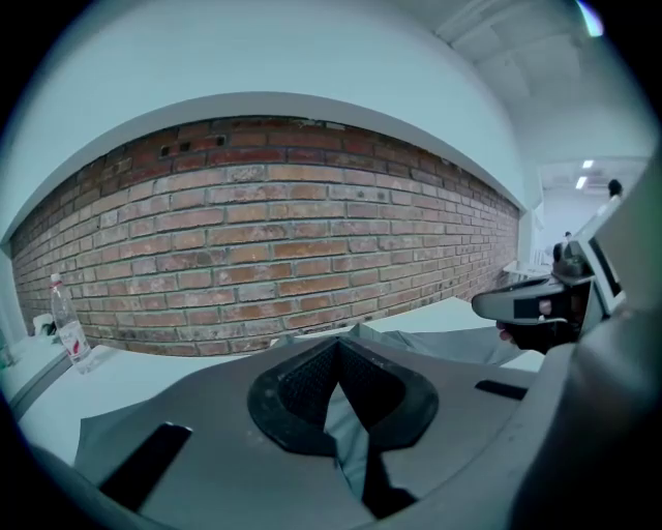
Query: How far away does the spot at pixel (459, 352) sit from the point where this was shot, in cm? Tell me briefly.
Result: The spot at pixel (459, 352) has a depth from the camera of 30.6 cm.
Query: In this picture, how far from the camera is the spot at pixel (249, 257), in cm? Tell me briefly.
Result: In this image, the depth of the spot at pixel (249, 257) is roughly 41.8 cm.
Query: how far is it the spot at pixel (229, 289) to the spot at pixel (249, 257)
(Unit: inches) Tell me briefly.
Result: Straight-line distance, the spot at pixel (229, 289) to the spot at pixel (249, 257): 4.6 in.
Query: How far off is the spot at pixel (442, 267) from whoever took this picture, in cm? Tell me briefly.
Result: Looking through the camera, the spot at pixel (442, 267) is about 71.2 cm away.
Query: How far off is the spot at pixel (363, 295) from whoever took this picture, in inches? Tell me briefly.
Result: The camera is separated from the spot at pixel (363, 295) by 22.3 in.
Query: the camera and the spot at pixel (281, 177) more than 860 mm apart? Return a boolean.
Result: false
